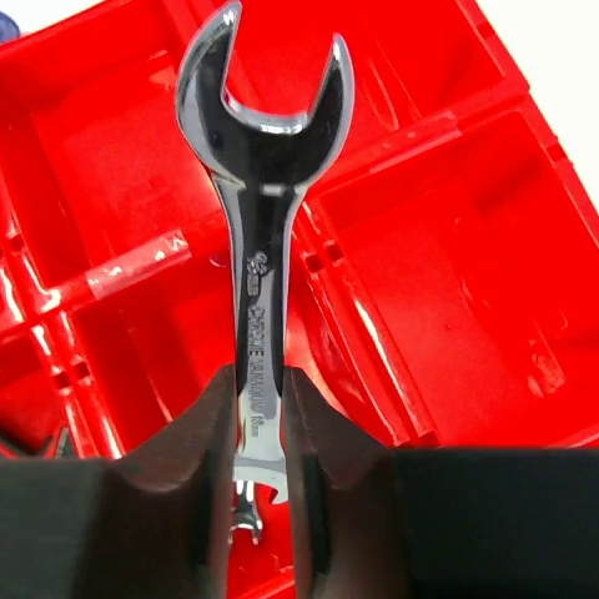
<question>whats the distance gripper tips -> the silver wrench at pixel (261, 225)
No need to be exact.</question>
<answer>6 cm.</answer>
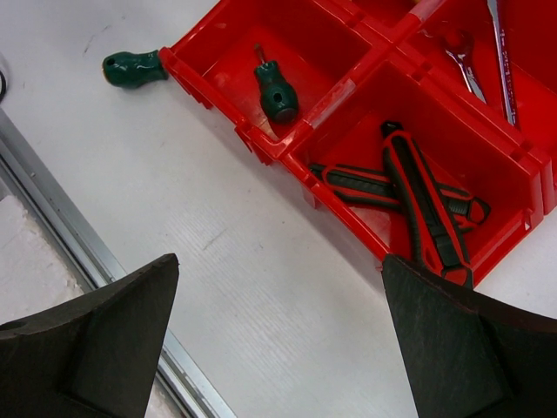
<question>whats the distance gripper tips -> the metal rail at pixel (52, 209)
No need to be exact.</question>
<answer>31 cm.</answer>
